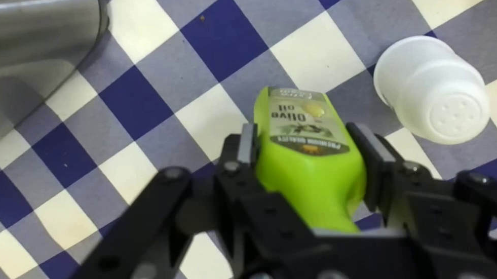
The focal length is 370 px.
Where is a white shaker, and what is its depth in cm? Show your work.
Position in the image: (434, 89)
Endpoints: (403, 126), (461, 58)
Span in pixels = sqrt((461 - 403)^2 + (126 - 58)^2) = 89 px
Actual span ≈ 3.9 cm
Depth = focal length * actual span / span in pixels = 370 * 3.9 / 89 = 16.2 cm
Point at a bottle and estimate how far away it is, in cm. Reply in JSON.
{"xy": [310, 170], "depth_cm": 13.4}
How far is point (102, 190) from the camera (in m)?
0.299
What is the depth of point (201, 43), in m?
0.246
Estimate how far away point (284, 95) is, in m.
0.191
